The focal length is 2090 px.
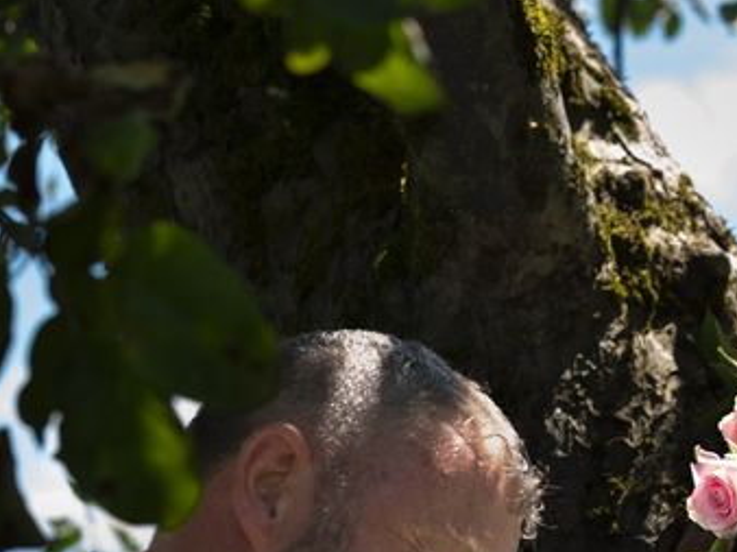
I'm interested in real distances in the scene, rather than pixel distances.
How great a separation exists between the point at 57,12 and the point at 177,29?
27 cm

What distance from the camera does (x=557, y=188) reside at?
10.1 feet

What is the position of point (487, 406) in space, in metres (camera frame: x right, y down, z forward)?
(0.15, 0.17, 2.66)

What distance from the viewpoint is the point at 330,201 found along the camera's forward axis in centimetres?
326

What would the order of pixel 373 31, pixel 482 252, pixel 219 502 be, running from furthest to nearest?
pixel 482 252 → pixel 219 502 → pixel 373 31

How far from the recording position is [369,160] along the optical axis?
3.25 meters

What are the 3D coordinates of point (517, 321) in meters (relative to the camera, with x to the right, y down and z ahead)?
(0.22, 0.07, 3.12)

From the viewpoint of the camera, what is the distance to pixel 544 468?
3.10 meters

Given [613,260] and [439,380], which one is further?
[613,260]

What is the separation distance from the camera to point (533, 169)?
306 centimetres

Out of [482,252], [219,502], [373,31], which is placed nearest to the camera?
[373,31]

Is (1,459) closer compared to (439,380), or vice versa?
(1,459)

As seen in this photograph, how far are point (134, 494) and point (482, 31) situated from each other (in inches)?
74.0

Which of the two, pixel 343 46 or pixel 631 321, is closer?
pixel 343 46

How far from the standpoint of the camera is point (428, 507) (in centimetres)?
256

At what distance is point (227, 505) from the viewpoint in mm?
2596

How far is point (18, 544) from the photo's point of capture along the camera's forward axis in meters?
1.40

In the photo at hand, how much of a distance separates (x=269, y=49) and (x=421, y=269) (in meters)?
0.45

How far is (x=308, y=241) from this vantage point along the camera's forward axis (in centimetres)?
326

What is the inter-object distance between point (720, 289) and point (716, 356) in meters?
0.17

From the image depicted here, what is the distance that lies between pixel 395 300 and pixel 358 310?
7 cm

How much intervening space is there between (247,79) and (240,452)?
0.89 meters

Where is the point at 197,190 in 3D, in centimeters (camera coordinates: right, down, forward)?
(-27, -13, 333)
